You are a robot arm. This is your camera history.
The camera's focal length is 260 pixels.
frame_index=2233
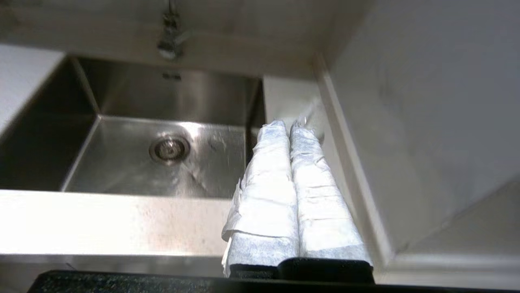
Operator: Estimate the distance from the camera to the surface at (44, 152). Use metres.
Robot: 0.610 m
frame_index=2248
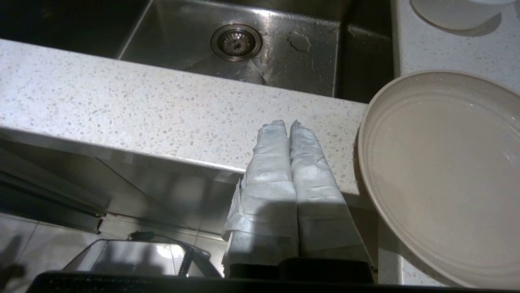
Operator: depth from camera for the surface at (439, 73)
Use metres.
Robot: 0.266 m
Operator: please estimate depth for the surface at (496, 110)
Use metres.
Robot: 0.263 m
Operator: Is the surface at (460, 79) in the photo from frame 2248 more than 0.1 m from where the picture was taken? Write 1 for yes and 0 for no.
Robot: 1
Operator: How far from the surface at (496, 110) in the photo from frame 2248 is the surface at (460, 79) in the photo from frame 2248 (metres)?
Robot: 0.048 m
